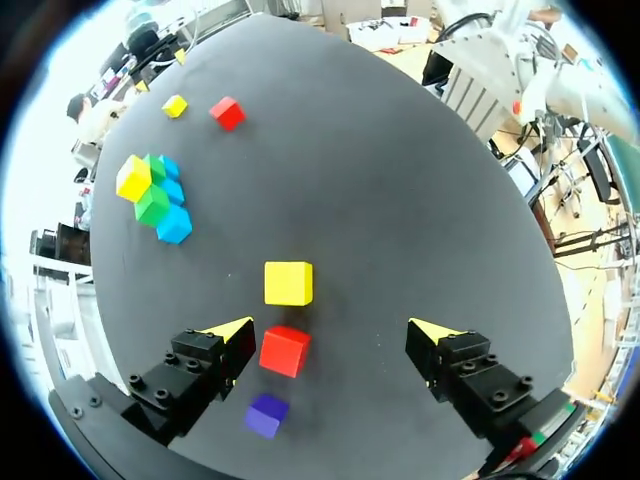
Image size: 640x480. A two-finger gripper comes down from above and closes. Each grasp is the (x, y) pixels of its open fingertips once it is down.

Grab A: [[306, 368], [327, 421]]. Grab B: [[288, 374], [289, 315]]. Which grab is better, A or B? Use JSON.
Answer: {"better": "B", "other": "finger_hits_object"}

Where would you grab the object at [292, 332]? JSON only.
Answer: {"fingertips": [[260, 337], [319, 356]]}

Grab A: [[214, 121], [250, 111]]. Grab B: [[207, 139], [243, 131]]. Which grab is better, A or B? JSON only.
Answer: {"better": "A", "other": "slips"}

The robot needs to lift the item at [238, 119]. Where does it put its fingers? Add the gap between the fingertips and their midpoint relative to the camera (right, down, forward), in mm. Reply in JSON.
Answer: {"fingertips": [[214, 131], [245, 104]], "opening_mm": 54, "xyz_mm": [-129, -164, 213]}

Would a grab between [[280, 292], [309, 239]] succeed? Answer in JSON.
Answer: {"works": false, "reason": "finger_hits_object"}

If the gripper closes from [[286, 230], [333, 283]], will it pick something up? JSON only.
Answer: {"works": false, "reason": "slips"}

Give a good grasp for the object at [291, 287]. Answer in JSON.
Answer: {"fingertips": [[263, 282], [325, 282]]}

